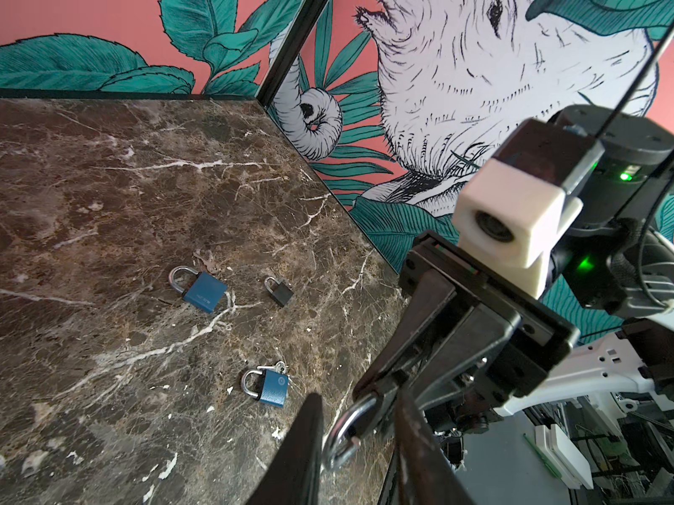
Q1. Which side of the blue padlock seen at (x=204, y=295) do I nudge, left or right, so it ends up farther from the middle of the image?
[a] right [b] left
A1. [a]

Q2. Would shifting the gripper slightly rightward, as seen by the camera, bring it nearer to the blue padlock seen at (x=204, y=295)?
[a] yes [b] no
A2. [b]

